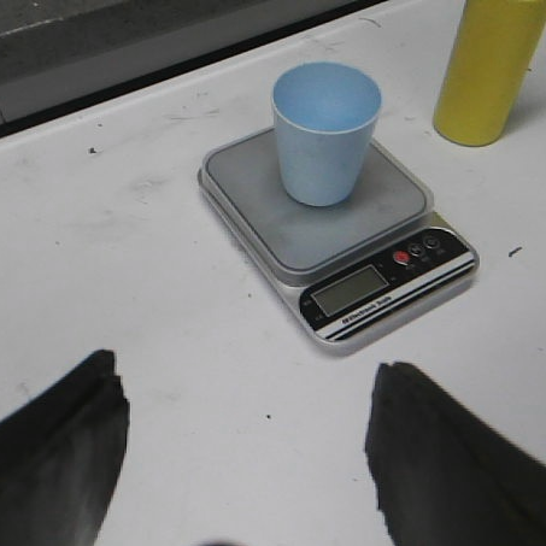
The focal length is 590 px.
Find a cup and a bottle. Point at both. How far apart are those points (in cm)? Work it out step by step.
Cup: pixel (326, 103), depth ≈ 43.9 cm
Bottle: pixel (500, 30), depth ≈ 45.6 cm
Gap across the image ≈ 14.7 cm
Depth gap = 45.6 - 43.9 = 1.7 cm
Total distance = sqrt(gap across the image^2 + depth gap^2) = sqrt(14.7^2 + 1.7^2) = 14.8 cm
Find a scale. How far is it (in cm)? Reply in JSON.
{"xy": [358, 265], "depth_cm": 43.6}
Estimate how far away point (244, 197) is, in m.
0.458
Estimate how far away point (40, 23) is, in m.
0.500
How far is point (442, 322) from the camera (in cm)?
43.1
